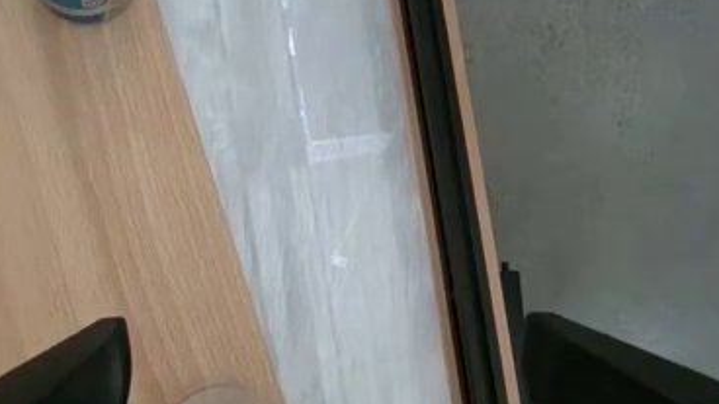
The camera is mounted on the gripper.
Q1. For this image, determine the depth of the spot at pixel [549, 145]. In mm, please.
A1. 1412 mm

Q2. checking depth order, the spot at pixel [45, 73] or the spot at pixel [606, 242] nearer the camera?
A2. the spot at pixel [45, 73]

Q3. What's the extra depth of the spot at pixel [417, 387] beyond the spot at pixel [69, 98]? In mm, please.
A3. 65 mm

